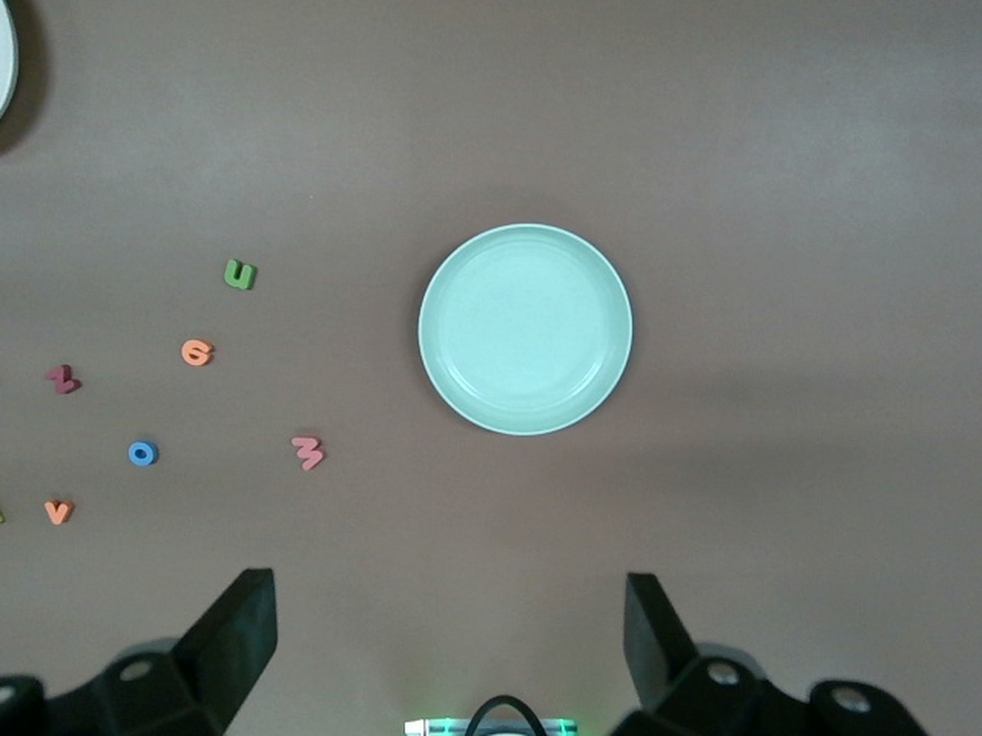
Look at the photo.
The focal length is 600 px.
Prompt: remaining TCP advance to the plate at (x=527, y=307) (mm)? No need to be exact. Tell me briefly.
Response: Roughly 413 mm.

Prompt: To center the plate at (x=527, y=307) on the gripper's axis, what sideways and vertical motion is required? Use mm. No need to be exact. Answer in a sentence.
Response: Move 45 mm right and 72 mm up.

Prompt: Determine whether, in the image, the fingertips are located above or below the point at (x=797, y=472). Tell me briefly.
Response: The fingertips appear below the point at (x=797, y=472) in the image.

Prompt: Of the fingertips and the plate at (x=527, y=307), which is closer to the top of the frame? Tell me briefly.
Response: The plate at (x=527, y=307) is closer to the top edge than the fingertips.

